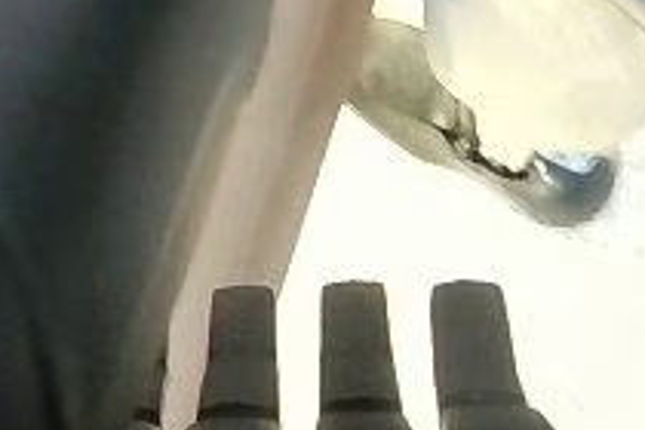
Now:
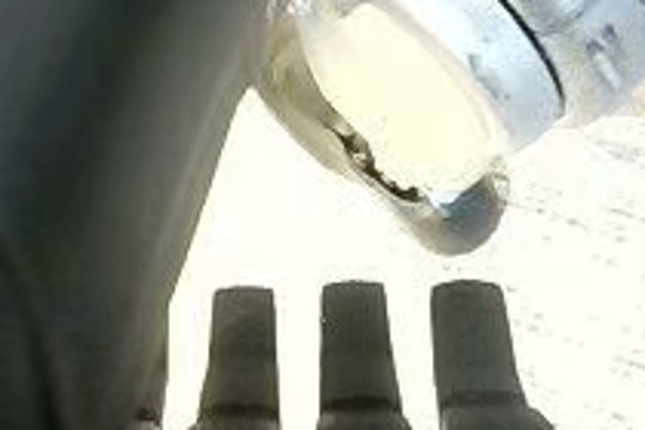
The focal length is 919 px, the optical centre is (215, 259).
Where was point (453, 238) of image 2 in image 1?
[566, 209]
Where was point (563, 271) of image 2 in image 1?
out of view
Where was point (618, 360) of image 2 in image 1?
out of view
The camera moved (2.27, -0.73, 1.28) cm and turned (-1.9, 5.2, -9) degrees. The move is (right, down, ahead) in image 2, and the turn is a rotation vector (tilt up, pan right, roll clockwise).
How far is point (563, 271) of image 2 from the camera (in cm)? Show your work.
Match in image 1: out of view, so can't triangulate
Depth by eye ~ 56.0 cm
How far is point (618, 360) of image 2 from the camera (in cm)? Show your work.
Match in image 1: out of view, so can't triangulate
Depth by eye ~ 54.5 cm
